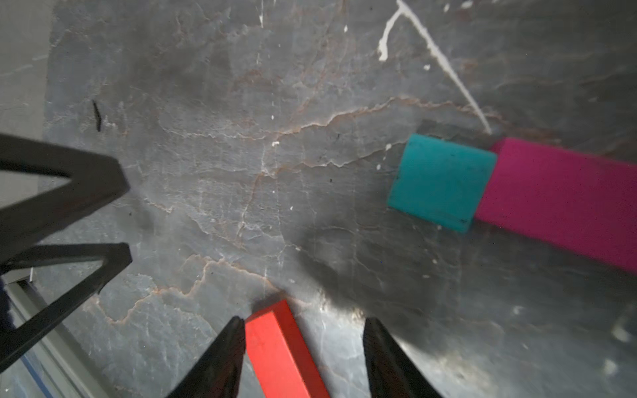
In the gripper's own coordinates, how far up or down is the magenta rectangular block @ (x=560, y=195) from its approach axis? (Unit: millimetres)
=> 55 mm up.
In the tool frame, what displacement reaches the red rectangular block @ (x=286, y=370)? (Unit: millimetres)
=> 13 mm to the left, 45 mm down, 7 mm forward.
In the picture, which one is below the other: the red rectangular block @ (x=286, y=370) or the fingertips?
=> The red rectangular block @ (x=286, y=370).
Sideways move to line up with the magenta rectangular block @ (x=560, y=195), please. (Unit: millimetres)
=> 85 mm to the right.
